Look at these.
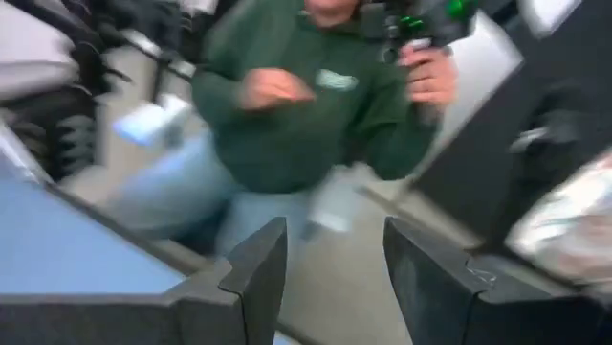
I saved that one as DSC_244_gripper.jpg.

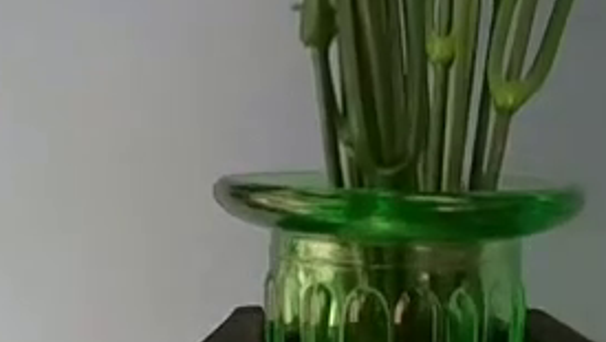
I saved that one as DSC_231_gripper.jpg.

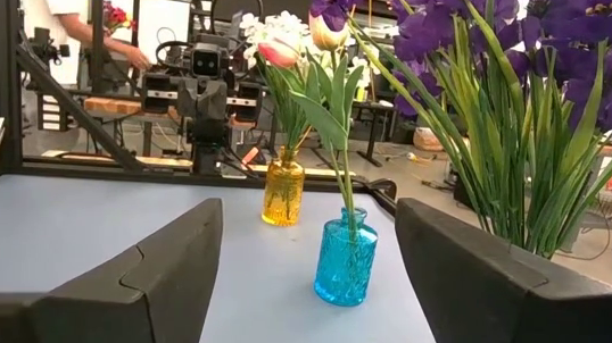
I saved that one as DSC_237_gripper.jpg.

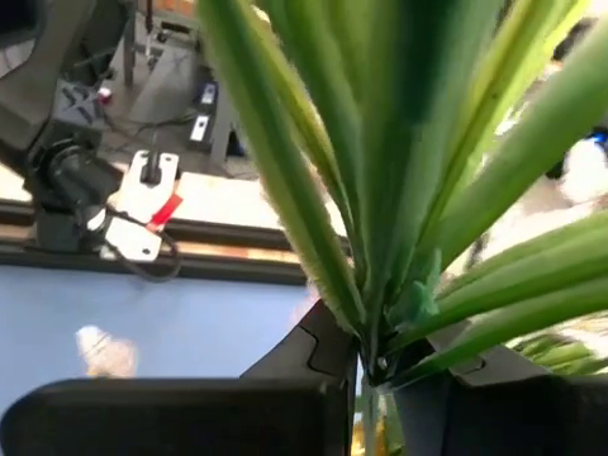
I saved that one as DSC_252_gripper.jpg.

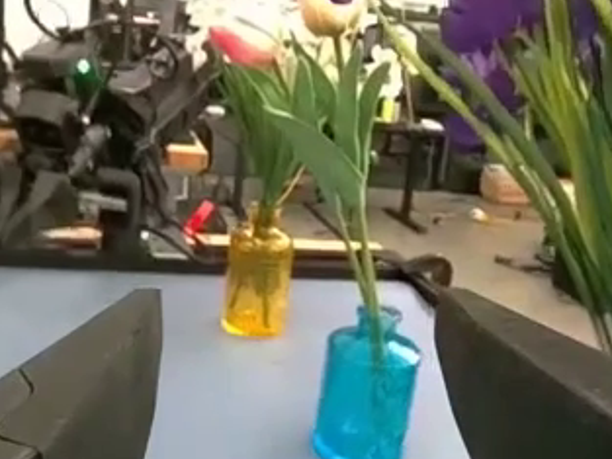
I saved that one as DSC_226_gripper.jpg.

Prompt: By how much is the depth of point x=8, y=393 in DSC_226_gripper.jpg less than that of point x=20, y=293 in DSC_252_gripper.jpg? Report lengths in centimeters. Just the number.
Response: 31.1

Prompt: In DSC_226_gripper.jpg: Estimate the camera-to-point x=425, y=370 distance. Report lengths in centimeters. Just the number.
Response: 60.4

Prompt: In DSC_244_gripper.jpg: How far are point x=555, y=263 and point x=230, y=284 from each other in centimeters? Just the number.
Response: 286.4

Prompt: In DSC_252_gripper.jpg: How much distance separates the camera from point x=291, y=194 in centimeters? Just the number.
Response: 7.3

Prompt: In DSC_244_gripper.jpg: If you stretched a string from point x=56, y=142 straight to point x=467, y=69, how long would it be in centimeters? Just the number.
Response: 216.4

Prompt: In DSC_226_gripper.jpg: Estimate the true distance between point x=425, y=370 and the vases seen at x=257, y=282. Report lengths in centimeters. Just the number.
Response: 17.6

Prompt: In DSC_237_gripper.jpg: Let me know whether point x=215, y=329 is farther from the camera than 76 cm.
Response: no

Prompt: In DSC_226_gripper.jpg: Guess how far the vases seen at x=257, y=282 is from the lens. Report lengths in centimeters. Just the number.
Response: 60.2

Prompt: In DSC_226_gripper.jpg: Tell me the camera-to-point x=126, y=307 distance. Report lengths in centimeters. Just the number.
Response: 9.4

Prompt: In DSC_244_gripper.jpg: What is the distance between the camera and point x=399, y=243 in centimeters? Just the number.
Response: 9.0

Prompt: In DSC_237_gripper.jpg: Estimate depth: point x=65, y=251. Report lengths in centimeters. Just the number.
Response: 44.7

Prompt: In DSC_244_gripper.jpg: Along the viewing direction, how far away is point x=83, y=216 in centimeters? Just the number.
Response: 47.8

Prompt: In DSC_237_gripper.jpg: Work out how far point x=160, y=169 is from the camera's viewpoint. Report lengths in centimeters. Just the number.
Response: 74.9

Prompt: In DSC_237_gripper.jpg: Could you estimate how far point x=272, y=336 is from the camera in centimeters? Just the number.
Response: 36.9

